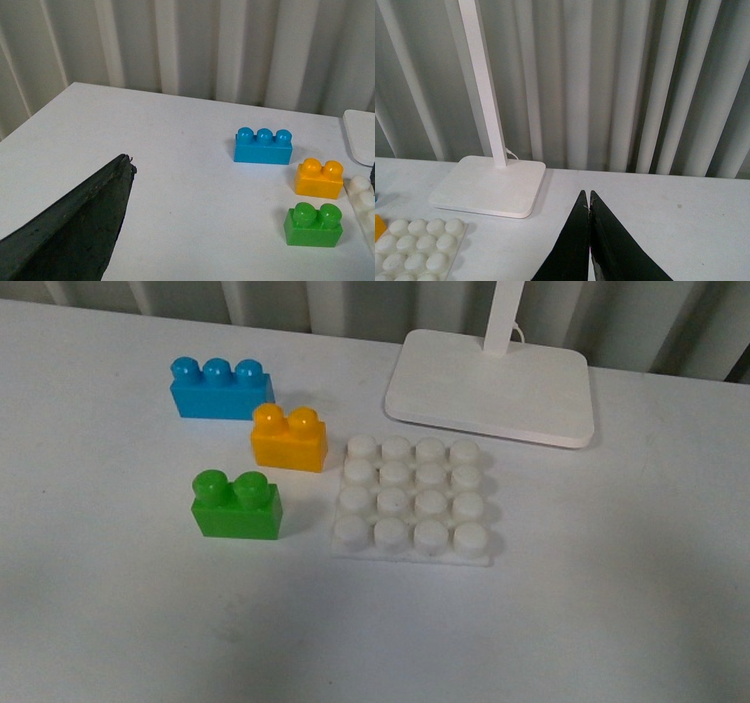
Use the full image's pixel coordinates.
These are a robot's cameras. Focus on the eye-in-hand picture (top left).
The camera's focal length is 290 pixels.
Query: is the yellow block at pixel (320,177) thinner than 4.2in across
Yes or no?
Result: Yes.
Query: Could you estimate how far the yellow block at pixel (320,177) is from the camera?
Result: 43.4cm.
